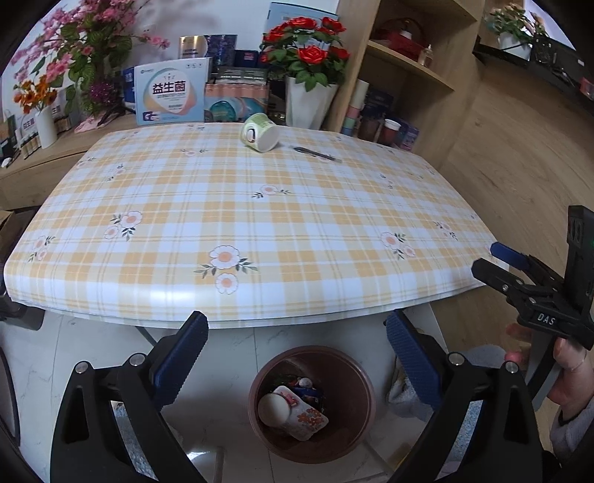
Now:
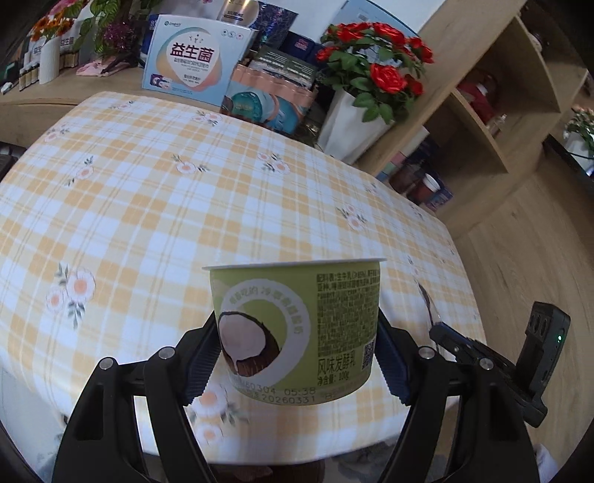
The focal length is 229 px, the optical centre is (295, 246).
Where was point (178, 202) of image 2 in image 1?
[191, 169]
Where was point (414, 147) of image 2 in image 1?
[362, 99]
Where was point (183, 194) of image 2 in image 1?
[194, 165]
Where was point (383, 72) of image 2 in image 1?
[307, 51]
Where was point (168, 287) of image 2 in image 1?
[193, 205]
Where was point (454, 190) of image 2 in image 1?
[419, 126]
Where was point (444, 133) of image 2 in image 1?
[395, 85]
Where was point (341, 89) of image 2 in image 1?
[286, 77]
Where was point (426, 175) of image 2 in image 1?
[386, 120]
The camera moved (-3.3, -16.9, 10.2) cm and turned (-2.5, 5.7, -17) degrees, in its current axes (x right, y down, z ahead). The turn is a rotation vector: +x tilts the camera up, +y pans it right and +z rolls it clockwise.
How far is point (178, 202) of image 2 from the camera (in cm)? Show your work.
In image 1: (191, 169)
Lens distortion: too large to triangulate
Depth ~ 26.6 cm
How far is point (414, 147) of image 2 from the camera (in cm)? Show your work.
In image 1: (362, 99)
Lens distortion: too large to triangulate
Depth ~ 54.0 cm
